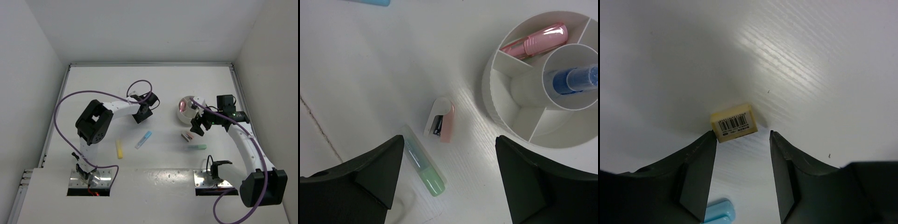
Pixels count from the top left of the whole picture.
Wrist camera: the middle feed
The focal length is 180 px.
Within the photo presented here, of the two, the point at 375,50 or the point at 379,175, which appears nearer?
the point at 379,175

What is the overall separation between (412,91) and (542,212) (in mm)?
247

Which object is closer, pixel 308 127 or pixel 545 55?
pixel 545 55

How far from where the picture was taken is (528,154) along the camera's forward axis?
10.2 cm

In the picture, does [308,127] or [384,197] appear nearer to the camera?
[384,197]

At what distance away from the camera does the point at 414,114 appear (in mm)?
290

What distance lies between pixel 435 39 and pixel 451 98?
0.313 feet

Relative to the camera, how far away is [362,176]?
0.270ft

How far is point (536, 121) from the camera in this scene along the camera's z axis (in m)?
0.199

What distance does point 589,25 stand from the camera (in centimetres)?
19.6

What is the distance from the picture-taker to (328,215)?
2.40 inches

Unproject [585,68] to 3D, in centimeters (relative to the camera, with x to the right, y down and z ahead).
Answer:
(9.9, -3.4, 13.5)

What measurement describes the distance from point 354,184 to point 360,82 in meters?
0.249

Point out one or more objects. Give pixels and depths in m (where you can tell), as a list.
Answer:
- green stick (425, 167): 0.288 m
- small pink-and-white stapler (442, 120): 0.270 m
- blue-capped bottle (574, 78): 0.142 m
- pink stick (537, 39): 0.216 m
- round divided dish (495, 100)

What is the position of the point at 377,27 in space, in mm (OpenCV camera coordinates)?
(-117, -135, 283)

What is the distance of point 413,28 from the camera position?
0.283 metres

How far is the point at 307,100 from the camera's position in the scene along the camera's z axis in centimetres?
28.8

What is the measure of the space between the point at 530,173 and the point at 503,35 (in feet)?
0.826
